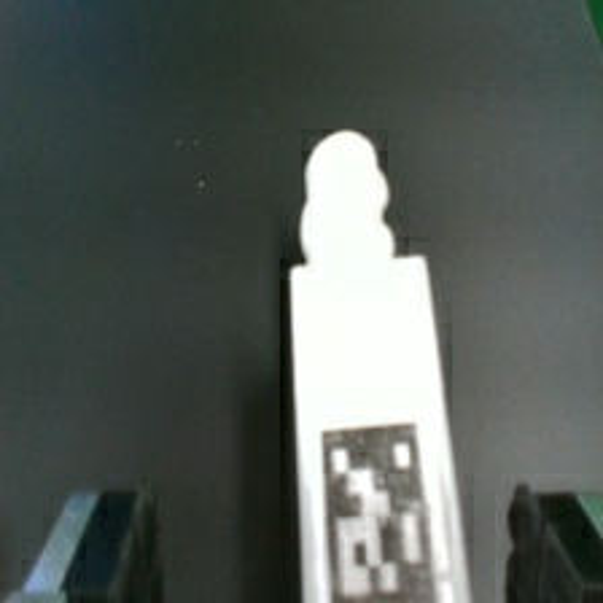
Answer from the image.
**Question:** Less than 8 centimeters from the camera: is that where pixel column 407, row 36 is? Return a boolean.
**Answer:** false

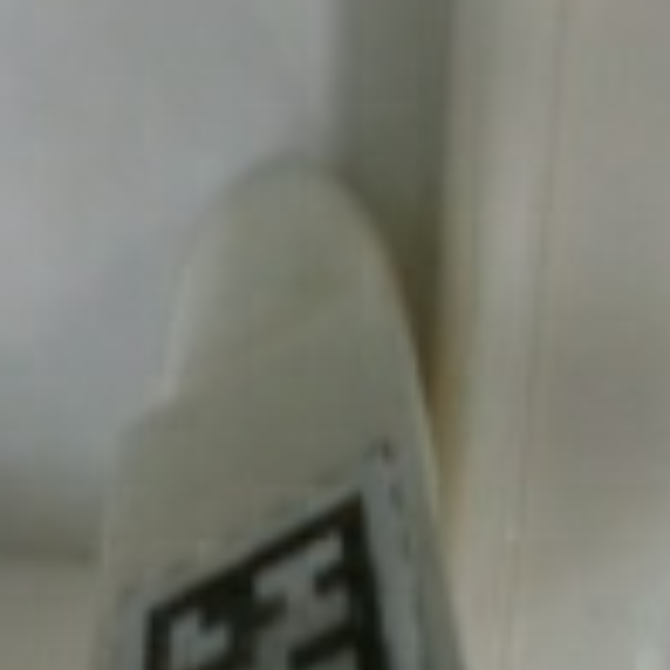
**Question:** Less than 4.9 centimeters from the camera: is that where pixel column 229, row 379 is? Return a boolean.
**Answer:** false

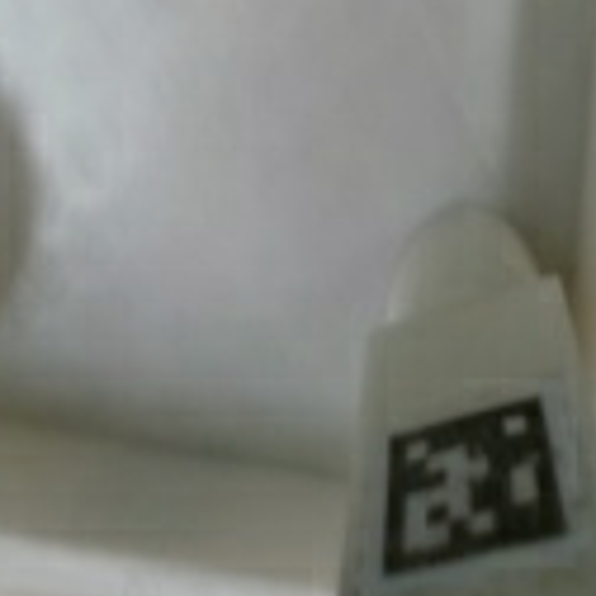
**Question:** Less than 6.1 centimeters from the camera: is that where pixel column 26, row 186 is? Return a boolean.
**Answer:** false

